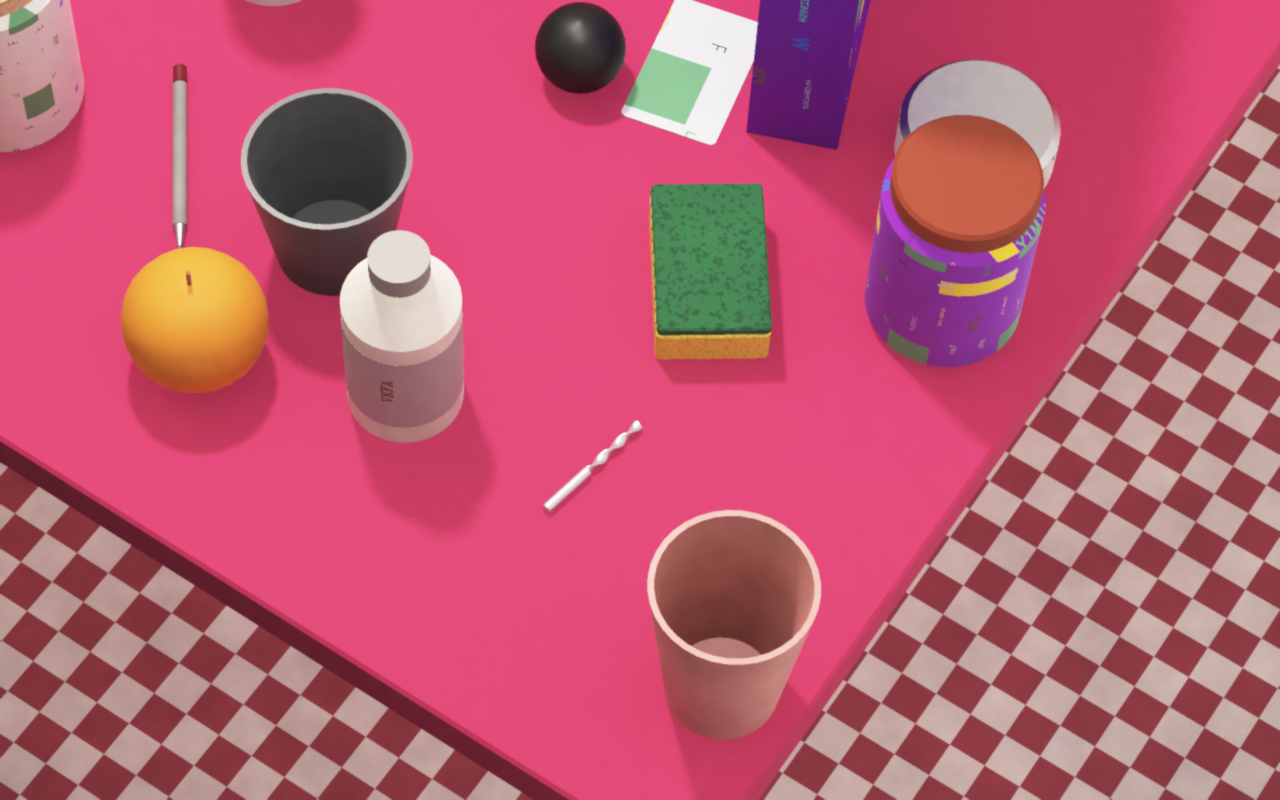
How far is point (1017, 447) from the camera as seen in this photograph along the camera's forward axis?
264.3cm

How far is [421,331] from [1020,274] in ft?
0.99

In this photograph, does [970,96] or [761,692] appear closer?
[761,692]

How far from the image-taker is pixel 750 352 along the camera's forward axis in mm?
1743

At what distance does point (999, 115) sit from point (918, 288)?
0.15 metres

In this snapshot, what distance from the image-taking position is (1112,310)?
2.71 m

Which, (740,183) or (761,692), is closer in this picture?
(761,692)

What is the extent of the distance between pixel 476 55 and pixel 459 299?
9.08 inches

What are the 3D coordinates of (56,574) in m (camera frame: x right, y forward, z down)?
(-0.438, 2.559, 0.131)

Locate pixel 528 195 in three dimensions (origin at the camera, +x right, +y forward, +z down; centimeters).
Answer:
(-5.9, 179.7, -10.8)

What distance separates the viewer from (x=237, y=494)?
170.0 cm

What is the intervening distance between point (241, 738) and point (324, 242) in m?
0.87

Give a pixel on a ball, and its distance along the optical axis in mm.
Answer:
[580,47], 1793 mm

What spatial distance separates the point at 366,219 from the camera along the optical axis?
5.538 ft

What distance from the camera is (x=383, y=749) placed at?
249.5 cm

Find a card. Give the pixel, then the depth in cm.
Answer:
[693,71], 184.1 cm

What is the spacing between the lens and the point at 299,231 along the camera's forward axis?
169.1cm

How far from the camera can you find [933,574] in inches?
101.72

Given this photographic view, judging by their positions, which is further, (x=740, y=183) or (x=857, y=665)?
(x=857, y=665)
